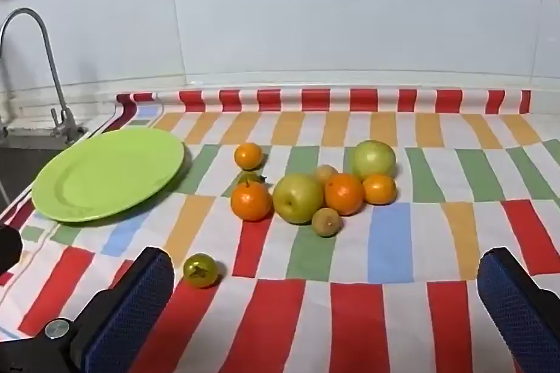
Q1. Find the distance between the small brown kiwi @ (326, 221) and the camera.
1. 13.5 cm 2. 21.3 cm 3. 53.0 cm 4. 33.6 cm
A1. 4

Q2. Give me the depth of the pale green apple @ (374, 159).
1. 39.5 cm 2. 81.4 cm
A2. 1

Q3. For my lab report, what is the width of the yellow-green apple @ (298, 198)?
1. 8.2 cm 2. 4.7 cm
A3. 2

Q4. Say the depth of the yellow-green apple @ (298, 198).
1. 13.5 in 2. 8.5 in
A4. 1

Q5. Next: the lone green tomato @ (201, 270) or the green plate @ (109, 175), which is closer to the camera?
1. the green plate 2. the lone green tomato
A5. 2

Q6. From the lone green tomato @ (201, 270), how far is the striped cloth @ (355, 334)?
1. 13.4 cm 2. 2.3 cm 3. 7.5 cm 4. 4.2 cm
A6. 1

